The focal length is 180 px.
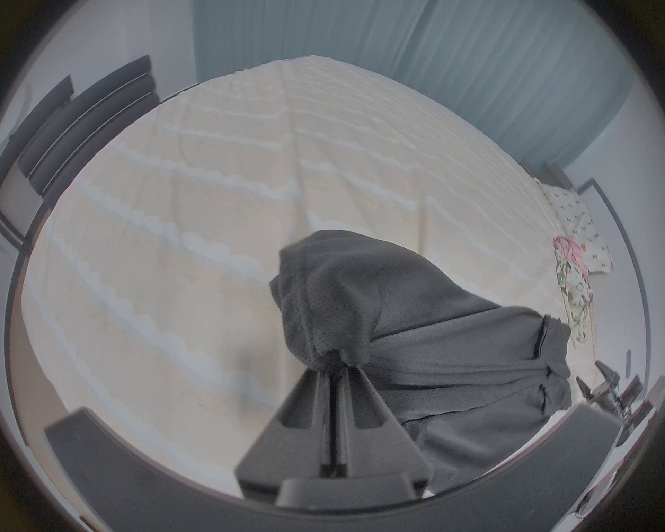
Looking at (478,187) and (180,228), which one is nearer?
(180,228)

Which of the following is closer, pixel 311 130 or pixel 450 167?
pixel 311 130

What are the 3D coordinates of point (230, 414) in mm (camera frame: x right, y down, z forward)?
(-67, 98, 88)

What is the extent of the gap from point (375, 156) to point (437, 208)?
4.51 inches

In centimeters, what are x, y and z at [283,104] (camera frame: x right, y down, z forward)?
(-8.7, -29.3, 25.0)

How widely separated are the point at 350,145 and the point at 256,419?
1.039 feet

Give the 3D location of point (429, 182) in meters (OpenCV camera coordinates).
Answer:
(0.152, -0.130, 0.240)

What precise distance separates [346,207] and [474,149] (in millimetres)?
602

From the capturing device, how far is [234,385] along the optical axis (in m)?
0.10

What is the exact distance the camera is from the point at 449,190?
247mm

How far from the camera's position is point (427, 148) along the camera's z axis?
0.968 feet

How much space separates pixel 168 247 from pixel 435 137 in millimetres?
541

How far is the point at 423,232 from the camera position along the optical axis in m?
0.19

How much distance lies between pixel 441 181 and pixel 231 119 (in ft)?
1.16

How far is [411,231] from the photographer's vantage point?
18.7 cm

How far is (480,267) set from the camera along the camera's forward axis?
0.652ft

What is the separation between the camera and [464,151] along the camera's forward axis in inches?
14.55

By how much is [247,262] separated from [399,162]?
0.823ft

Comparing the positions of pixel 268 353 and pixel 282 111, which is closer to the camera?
pixel 268 353

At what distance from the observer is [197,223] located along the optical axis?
0.14 meters

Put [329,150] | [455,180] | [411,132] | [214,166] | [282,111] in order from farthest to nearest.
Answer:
[411,132]
[455,180]
[282,111]
[329,150]
[214,166]

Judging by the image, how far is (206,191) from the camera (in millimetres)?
151

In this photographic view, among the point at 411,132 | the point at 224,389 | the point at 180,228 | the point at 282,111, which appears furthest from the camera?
the point at 411,132
